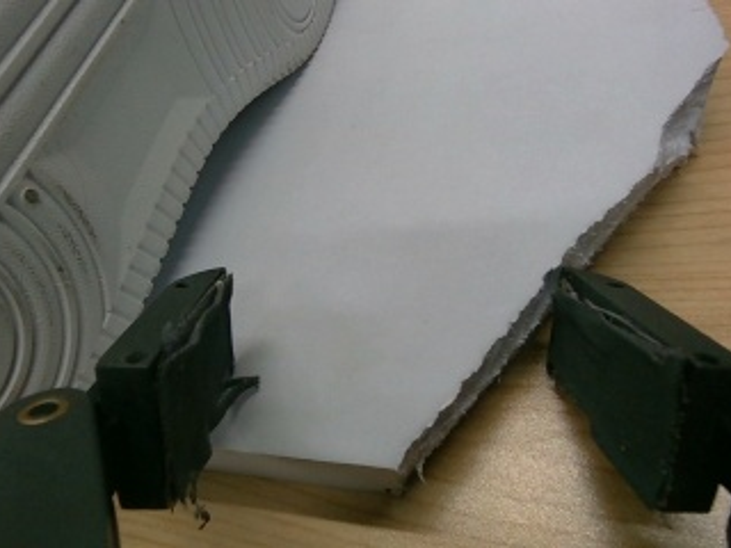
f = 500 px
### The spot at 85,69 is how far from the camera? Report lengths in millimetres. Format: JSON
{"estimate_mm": 98}

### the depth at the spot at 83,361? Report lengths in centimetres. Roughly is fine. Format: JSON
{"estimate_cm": 10}

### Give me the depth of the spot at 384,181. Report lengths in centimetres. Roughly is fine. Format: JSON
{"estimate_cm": 13}

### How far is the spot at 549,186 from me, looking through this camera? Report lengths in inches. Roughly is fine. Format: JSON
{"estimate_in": 4}

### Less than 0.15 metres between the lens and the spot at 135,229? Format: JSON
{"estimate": true}

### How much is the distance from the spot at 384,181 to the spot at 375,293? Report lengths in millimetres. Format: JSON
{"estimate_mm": 36}

